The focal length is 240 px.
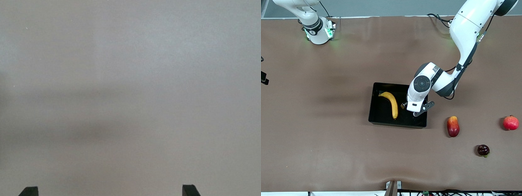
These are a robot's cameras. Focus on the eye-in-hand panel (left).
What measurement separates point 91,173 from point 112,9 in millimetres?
405

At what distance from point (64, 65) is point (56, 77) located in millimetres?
34

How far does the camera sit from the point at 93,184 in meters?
0.626

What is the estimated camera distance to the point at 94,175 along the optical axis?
0.622 meters

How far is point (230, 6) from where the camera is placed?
551mm

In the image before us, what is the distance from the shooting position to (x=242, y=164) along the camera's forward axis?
60.5 cm

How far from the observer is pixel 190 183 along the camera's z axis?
61.6 centimetres

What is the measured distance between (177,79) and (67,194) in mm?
410

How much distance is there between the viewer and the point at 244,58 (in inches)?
22.31

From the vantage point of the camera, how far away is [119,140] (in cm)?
60.6

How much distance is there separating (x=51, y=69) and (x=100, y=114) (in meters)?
0.161

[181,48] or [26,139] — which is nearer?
[181,48]

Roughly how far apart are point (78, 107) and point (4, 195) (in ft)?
1.049

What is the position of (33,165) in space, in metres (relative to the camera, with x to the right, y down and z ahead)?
(-0.253, 0.175, 0.624)

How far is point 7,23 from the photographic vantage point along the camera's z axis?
572 millimetres

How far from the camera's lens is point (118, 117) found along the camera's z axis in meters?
0.598

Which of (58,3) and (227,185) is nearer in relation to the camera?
(58,3)

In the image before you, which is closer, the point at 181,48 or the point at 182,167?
the point at 181,48

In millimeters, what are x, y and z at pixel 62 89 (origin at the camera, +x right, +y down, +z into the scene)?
(-166, -20, 592)

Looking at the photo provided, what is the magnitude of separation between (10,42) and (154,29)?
343 mm

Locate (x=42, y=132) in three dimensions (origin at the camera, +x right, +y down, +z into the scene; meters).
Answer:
(-0.221, 0.087, 0.610)
